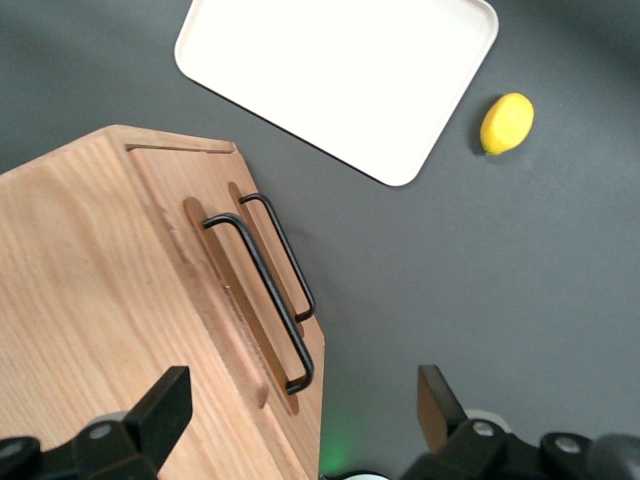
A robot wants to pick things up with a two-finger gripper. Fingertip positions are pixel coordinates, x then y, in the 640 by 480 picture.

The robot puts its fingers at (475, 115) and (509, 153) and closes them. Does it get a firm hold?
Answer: Yes

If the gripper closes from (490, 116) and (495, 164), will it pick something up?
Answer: No

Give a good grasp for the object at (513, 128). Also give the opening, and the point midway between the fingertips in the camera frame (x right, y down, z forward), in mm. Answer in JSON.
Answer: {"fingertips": [[482, 102], [517, 149]], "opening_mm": 84, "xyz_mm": [246, -160, 536]}

